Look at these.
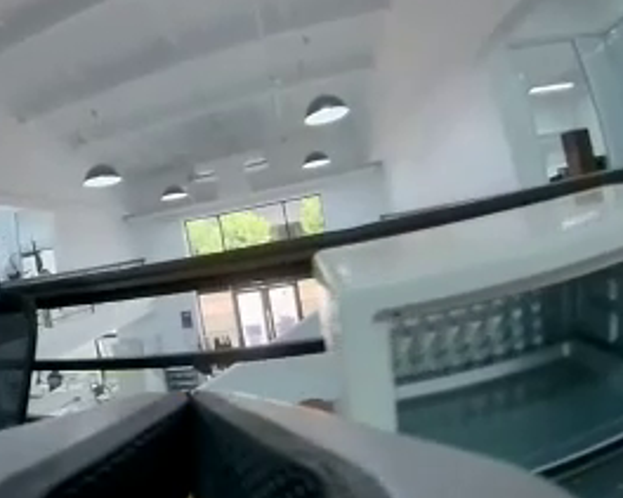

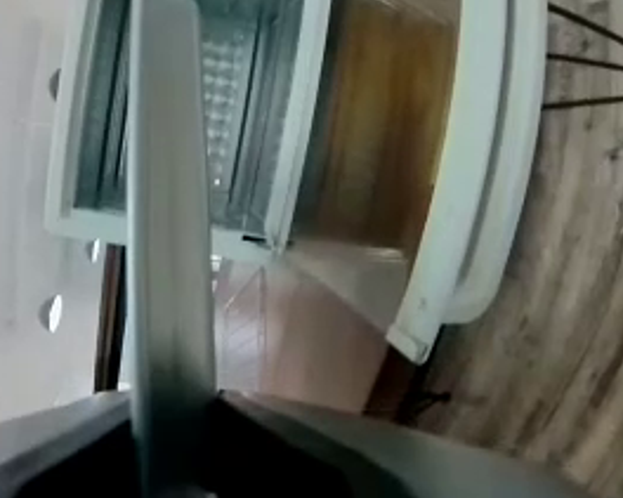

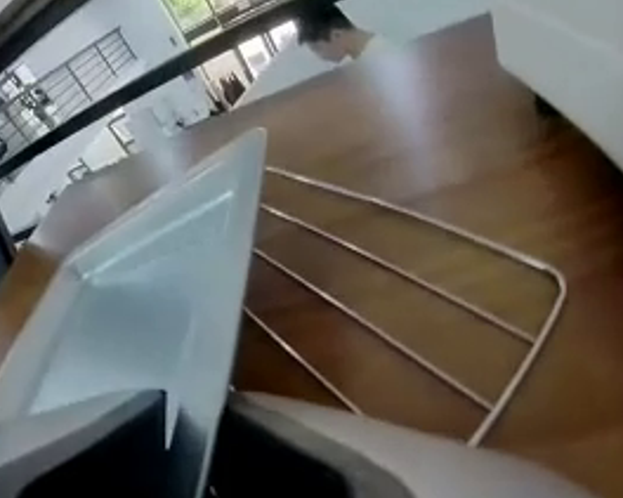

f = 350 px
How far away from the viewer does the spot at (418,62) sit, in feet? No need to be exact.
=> 1 ft.
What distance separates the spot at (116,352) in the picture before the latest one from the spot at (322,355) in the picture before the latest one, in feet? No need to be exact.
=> 3 ft.
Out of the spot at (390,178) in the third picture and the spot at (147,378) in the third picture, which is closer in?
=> The spot at (147,378) in the third picture.
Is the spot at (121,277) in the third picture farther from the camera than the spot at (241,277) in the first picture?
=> No.
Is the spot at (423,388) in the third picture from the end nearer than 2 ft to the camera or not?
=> Yes.
